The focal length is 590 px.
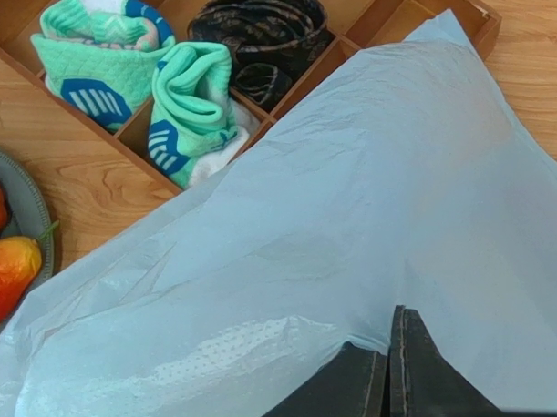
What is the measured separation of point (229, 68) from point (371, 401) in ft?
1.228

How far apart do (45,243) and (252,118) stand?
7.45 inches

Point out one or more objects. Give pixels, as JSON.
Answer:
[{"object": "plastic bag", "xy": [416, 200]}]

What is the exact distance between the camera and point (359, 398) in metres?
0.087

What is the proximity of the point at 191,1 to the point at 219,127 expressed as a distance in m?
0.169

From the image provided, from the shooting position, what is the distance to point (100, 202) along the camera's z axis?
518mm

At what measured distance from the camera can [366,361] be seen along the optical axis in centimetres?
10.3

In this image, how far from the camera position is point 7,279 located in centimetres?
46.3

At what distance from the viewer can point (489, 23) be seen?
0.438 metres

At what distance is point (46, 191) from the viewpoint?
531 mm

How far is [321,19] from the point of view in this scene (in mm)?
442

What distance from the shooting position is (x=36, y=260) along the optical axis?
0.476 meters

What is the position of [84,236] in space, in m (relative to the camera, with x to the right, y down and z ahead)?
(-0.154, 0.024, 0.513)

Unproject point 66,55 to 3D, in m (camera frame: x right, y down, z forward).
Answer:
(-0.145, -0.106, 0.456)

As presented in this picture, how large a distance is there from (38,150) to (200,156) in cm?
16.1
